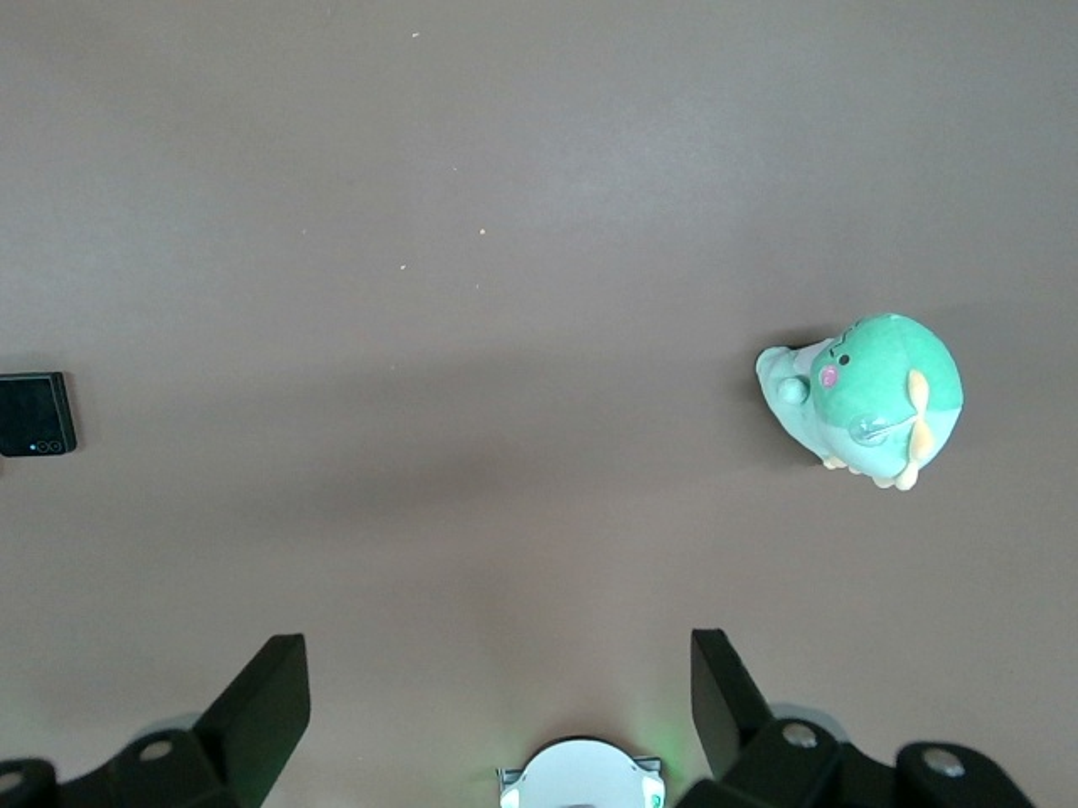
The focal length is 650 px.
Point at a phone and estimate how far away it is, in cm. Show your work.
Pixel: (34, 414)
Opposite edges: (38, 372), (38, 455)
Size in the image = 455 − 372 = 83 px
Physical size ≈ 8.5 cm
Distance = focal length × physical size / size in the image = 650 × 8.5 / 83 = 66.6 cm
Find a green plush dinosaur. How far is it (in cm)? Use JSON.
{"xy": [866, 398], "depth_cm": 47.0}
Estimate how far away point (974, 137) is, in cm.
58.2
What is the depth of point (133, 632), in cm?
71.9
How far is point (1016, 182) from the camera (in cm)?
59.0
